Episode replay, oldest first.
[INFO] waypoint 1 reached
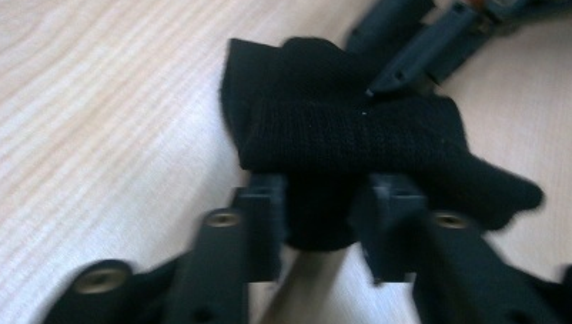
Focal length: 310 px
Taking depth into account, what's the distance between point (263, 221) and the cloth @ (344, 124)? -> 3.2 cm
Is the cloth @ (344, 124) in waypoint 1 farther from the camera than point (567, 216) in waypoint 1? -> no
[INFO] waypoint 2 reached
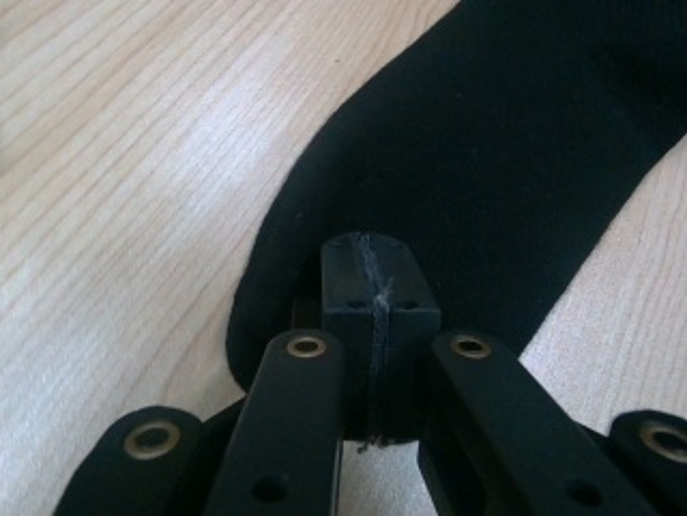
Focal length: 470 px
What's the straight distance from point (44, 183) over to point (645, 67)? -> 18.3 cm
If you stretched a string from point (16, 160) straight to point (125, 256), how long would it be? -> 4.1 cm
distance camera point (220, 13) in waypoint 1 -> 14.9 cm
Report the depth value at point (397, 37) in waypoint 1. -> 11.6 cm
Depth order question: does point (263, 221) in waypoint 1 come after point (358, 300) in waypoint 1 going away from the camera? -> no
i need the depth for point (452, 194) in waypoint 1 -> 7.8 cm
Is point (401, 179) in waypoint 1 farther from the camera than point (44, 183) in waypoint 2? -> no
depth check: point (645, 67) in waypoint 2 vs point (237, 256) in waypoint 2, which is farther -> point (645, 67) in waypoint 2
